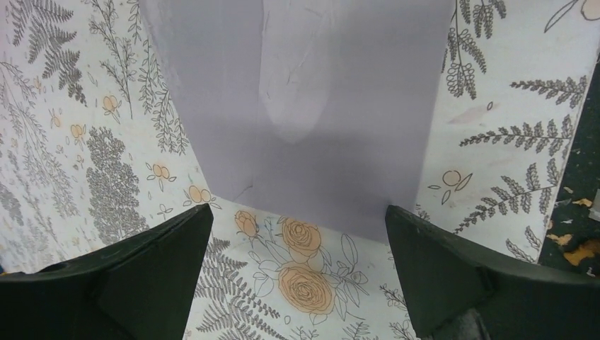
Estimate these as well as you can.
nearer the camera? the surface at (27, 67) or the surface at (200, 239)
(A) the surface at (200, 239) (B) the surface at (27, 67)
A
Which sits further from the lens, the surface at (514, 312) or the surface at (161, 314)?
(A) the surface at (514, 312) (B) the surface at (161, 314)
B
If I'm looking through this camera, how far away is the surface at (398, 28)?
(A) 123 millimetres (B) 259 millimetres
A
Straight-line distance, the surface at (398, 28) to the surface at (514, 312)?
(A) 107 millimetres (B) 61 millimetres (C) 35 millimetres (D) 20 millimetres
A
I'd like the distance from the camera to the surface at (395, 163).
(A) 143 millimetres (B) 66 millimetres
A
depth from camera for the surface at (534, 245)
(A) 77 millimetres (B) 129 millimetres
B
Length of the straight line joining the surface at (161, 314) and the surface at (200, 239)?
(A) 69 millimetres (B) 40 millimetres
B
